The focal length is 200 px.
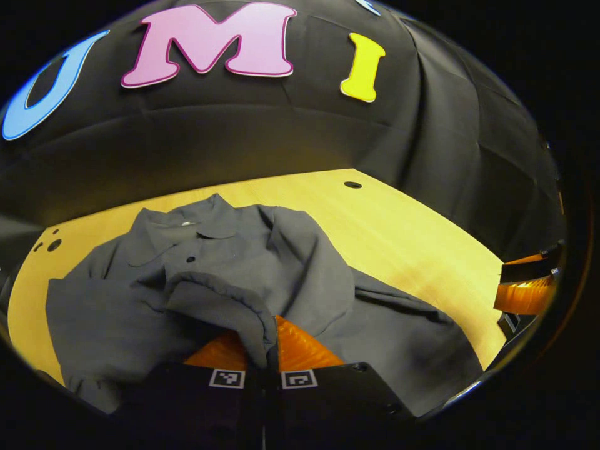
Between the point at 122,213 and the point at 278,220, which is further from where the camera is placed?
the point at 122,213

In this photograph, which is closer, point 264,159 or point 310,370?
point 310,370

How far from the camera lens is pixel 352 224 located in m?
0.404

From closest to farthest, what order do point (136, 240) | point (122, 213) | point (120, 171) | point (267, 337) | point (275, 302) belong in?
point (267, 337) < point (275, 302) < point (136, 240) < point (120, 171) < point (122, 213)

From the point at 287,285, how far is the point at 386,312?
0.438ft

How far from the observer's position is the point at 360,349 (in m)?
0.164

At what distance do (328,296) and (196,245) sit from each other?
217 millimetres

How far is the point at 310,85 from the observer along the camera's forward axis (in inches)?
14.64

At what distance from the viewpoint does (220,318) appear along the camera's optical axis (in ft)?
0.374

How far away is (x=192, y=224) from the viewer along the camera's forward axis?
1.086 feet

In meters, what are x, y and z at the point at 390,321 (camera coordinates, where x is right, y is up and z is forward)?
(0.115, -0.128, 0.198)

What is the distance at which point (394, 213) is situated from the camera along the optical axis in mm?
466

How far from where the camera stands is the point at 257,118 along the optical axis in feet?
1.281

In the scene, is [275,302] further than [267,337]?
Yes

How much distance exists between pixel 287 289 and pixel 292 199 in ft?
0.906

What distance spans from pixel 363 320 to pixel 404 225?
0.308 m

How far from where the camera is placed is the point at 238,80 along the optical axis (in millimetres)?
295

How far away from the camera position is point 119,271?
0.207 m

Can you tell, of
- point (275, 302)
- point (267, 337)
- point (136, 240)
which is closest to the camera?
point (267, 337)

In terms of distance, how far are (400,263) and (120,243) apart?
1.673 feet

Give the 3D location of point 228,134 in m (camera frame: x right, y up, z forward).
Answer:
(-0.152, 0.235, 0.390)

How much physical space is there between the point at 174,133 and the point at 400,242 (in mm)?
533

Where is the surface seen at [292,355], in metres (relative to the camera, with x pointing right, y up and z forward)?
(0.000, -0.078, 0.085)
